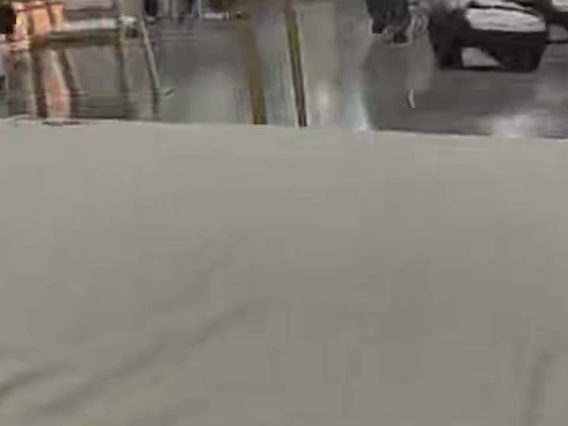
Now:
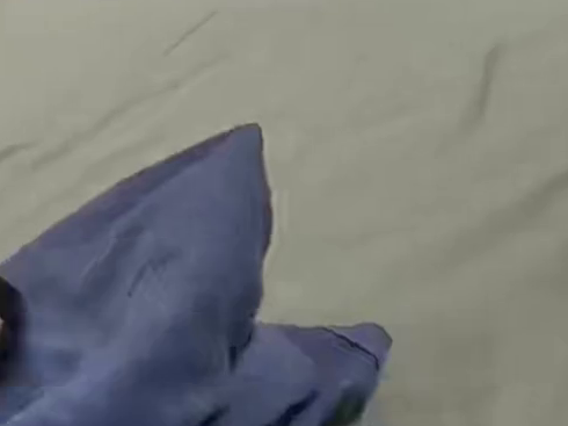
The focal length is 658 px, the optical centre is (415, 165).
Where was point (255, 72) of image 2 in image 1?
[292, 338]
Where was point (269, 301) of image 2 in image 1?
out of view
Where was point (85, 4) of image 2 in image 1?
[107, 180]
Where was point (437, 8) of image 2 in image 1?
[480, 282]
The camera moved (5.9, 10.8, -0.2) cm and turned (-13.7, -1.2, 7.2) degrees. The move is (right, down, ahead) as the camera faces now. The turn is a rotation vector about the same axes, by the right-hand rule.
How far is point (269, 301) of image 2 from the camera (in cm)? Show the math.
Same point in image 1: out of view, so can't triangulate
Depth by eye ≈ 32.3 cm
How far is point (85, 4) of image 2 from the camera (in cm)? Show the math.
Same point in image 1: (107, 180)
Lens distortion: too large to triangulate
Depth by eye ≈ 91.2 cm
